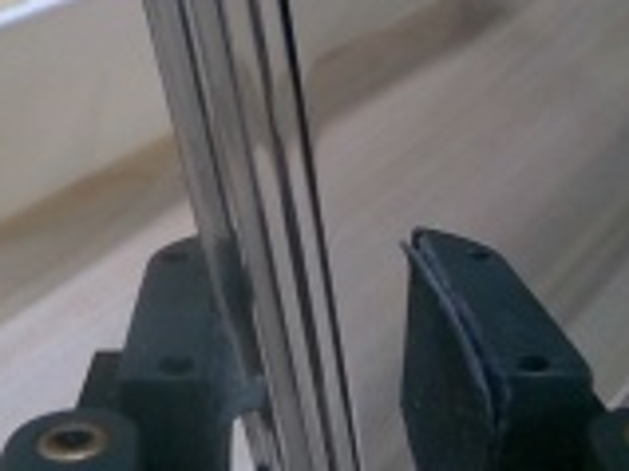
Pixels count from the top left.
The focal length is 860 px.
the surface at (x=89, y=469) depth (mm) ... 66
the surface at (x=156, y=215) depth (mm) ... 253
sensor-to-surface at (x=247, y=294) distance (mm) ... 79
distance from camera to the surface at (x=599, y=445) (mm) ... 73
